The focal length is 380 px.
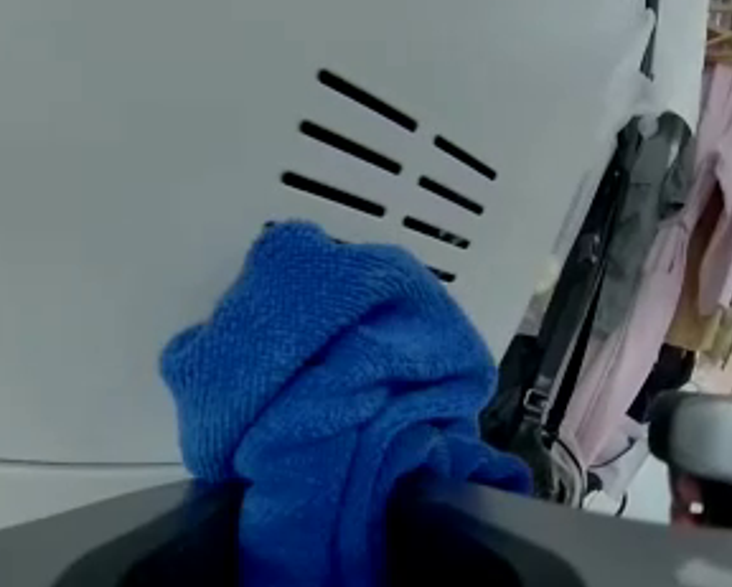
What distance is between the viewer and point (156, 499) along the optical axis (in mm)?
73

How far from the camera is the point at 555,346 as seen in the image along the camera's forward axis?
1.750 ft

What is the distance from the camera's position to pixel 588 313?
54.6 centimetres

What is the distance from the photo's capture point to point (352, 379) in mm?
89

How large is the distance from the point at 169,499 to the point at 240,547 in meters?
0.023

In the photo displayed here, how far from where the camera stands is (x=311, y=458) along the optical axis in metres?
0.085

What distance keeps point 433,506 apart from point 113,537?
66 millimetres

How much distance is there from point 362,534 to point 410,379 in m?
0.039

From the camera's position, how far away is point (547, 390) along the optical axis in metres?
0.535

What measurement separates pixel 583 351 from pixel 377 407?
578mm

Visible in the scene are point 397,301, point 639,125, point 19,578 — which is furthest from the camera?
point 639,125

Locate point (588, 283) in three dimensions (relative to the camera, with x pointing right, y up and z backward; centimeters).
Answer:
(32.1, 1.2, -53.2)

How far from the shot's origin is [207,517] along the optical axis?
72 mm

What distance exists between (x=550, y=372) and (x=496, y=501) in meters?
0.513

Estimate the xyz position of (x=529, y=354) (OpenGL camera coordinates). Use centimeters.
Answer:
(23.5, -8.7, -54.1)

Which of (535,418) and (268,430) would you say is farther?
(535,418)

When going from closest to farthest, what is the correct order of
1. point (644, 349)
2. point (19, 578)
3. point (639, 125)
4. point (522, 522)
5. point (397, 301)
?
point (19, 578) → point (522, 522) → point (397, 301) → point (639, 125) → point (644, 349)

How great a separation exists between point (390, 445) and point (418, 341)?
0.027m

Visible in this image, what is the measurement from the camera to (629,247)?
625 millimetres

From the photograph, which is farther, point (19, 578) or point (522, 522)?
point (522, 522)

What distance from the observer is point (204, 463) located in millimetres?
84

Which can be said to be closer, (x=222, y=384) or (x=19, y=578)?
(x=19, y=578)

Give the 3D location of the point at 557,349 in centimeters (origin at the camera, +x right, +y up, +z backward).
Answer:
(27.4, -8.0, -53.4)
